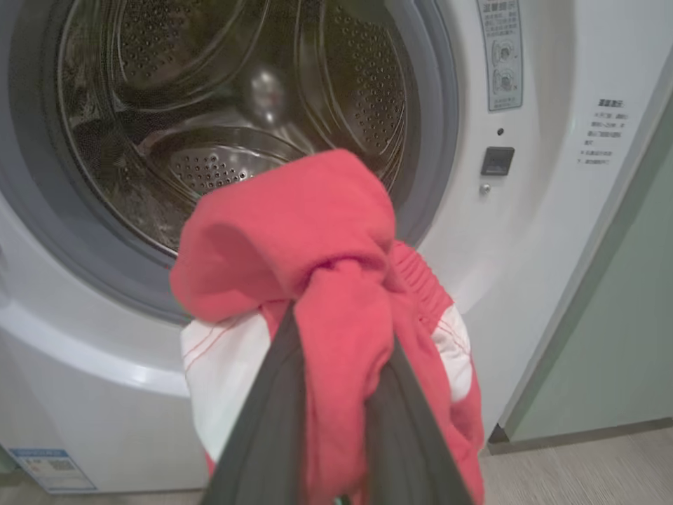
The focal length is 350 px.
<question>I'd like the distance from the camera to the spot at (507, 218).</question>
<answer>That's 28.7 cm.</answer>
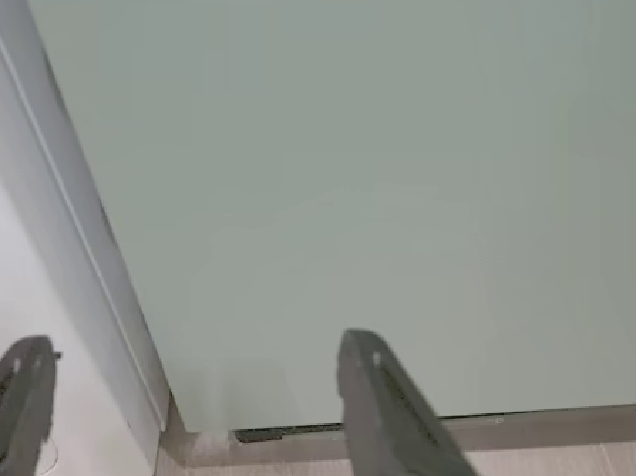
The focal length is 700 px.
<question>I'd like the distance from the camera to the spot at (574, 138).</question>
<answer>That's 30.0 cm.</answer>
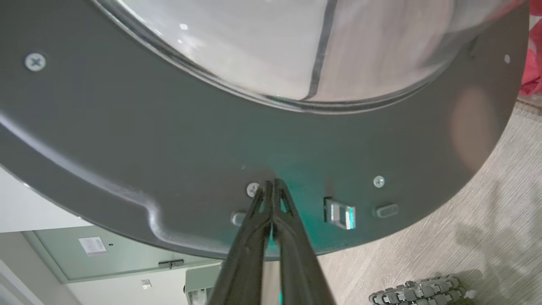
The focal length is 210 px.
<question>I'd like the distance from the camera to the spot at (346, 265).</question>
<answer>That's 81.5 cm.</answer>
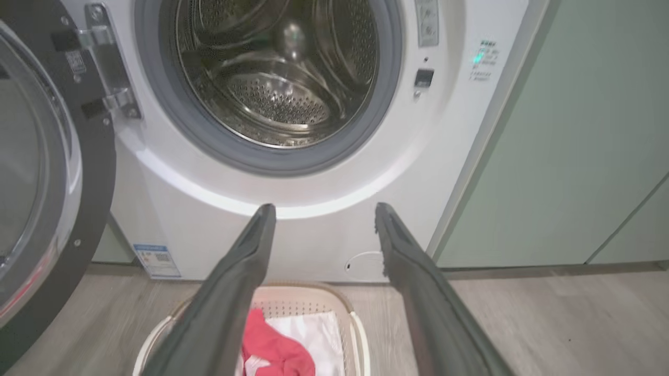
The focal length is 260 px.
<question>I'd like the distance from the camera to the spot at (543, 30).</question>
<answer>That's 30.9 cm.</answer>
